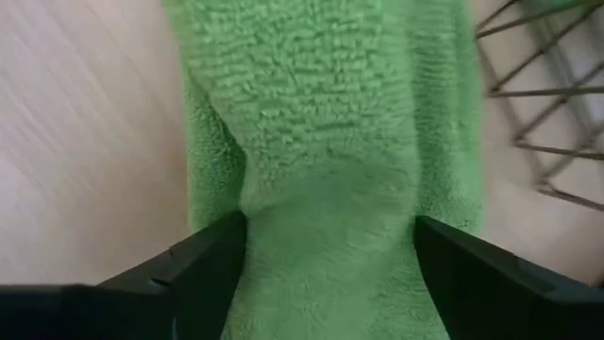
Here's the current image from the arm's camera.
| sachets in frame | No |
